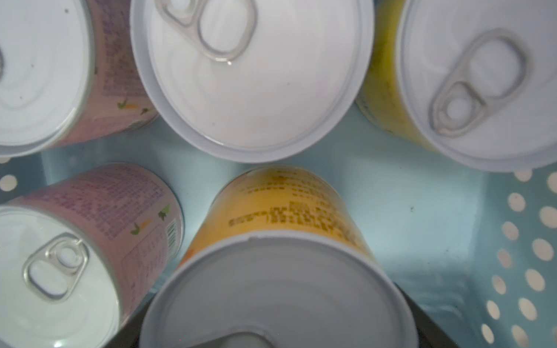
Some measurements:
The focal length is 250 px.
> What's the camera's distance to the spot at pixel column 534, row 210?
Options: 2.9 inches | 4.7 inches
4.7 inches
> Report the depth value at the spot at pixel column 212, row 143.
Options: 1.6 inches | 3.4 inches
3.4 inches
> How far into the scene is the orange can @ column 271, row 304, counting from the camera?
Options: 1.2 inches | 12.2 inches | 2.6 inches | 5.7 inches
2.6 inches
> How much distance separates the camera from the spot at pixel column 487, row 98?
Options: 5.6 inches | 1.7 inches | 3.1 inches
3.1 inches
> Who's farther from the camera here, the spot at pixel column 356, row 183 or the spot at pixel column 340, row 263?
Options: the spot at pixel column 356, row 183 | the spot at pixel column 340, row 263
the spot at pixel column 356, row 183
